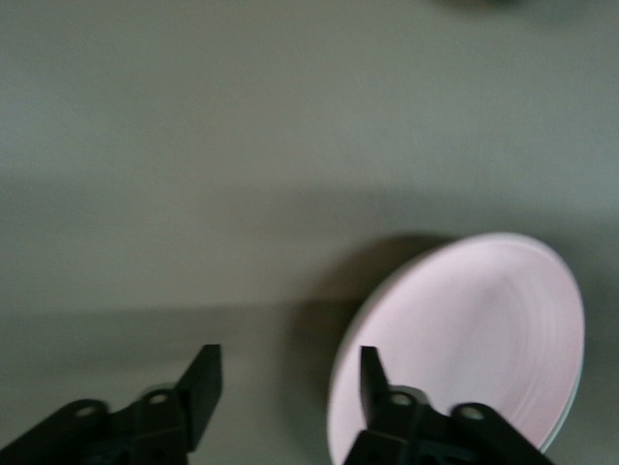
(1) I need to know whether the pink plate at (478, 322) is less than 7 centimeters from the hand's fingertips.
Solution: no
